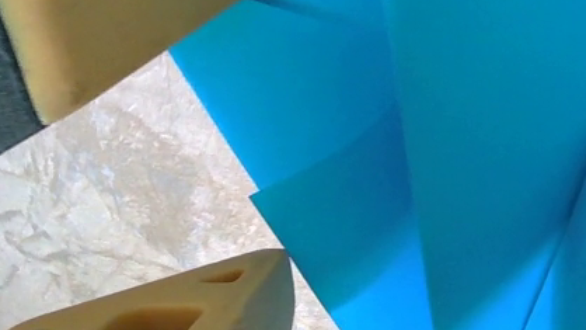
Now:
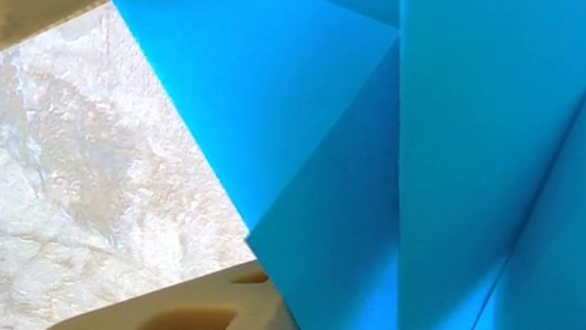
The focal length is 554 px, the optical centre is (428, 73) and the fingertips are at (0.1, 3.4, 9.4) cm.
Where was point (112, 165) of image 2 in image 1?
[177, 190]
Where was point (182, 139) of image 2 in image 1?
[239, 168]
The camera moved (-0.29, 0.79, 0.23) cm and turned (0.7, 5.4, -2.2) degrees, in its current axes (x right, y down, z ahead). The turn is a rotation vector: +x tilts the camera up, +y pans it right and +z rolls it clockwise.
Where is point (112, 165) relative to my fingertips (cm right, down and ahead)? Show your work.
In image 1: (177, 190)
Lens distortion: small
Without the rotation = (177, 190) rotated by (-0.7, -5.4, 2.2) degrees = (106, 192)
Disparity in y = 192 - 165 = 27 px
Pixels from centre = 192 - 73 = 119 px
Depth = (focal length * move down - pixels from centre * move ahead) / disparity = (554 * 0.79 - 119 * 0.23) / 27 = (437.66 - 27.37) / 27 = 410.29 / 27 = 15.2 cm
Right of the camera = (x - centre x) * depth / focal length = (112 - 428) * 15.2 / 554 = -8.7 cm
Down from the camera = (y - centre y) * depth / focal length = (165 - 73) * 15.2 / 554 = 2.5 cm
Offset = (right, down, depth) - fingertips = (-8.7, 2.5, 15.2) - (0.1, 3.4, 9.4) = (-8.8, -0.9, 5.8) cm
Would the fingertips close on that exact spot? no
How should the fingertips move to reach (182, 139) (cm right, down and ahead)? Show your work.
In image 1: (239, 168)
Lens distortion: small
Without the rotation = (239, 168) rotated by (-0.7, -5.4, 2.2) degrees = (174, 170)
Disparity in y = 170 - 139 = 31 px
Pixels from centre = 170 - 73 = 97 px
Depth = (focal length * move down - pixels from centre * move ahead) / disparity = (554 * 0.79 - 97 * 0.23) / 31 = (437.66 - 22.31) / 31 = 415.35 / 31 = 13.4 cm
Right of the camera = (x - centre x) * depth / focal length = (182 - 428) * 13.4 / 554 = -6.0 cm
Down from the camera = (y - centre y) * depth / focal length = (139 - 73) * 13.4 / 554 = 1.6 cm
Offset = (right, down, depth) - fingertips = (-6.0, 1.6, 13.4) - (0.1, 3.4, 9.4) = (-6.1, -1.8, 4.0) cm
Would the fingertips close on that exact spot? no
